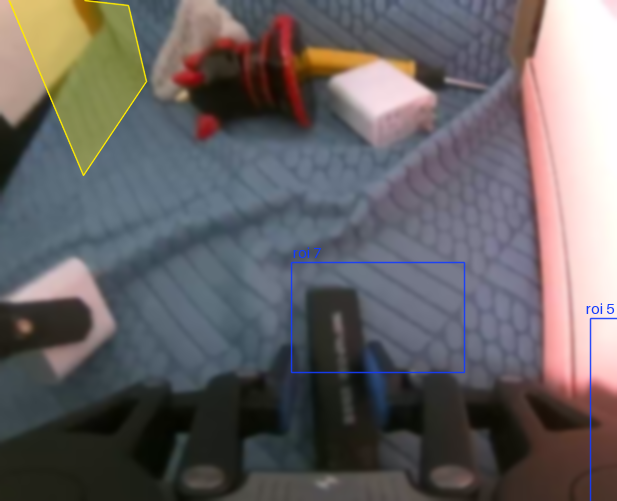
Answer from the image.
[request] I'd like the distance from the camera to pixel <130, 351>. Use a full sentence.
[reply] The estimated depth of pixel <130, 351> from the camera is 19.6 centimeters.
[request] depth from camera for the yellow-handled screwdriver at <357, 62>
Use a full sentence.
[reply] Looking through the camera, the yellow-handled screwdriver at <357, 62> is about 28.0 centimeters away.
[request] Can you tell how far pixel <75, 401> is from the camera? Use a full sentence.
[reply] Relative to the camera, pixel <75, 401> sits at a depth of 17.8 centimeters.
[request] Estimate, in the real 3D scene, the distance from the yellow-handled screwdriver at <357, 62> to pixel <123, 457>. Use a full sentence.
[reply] The Euclidean distance from the yellow-handled screwdriver at <357, 62> to pixel <123, 457> measures 28.5 centimeters.
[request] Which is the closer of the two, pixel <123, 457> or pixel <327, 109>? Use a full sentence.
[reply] Looking at pixel <123, 457> and pixel <327, 109>, the camera sits closer to pixel <123, 457>.
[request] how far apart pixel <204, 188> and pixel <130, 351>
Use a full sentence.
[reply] The vector from pixel <204, 188> to pixel <130, 351> has a length of 12.0 centimeters.
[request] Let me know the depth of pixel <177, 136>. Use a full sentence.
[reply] The camera is separated from pixel <177, 136> by 31.3 centimeters.
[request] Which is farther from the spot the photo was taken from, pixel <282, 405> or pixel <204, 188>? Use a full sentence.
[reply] Of pixel <282, 405> and pixel <204, 188>, the one sitting further away is pixel <204, 188>.
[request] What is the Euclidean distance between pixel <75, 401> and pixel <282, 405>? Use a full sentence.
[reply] distance from pixel <75, 401> to pixel <282, 405> is roughly 14.8 centimeters
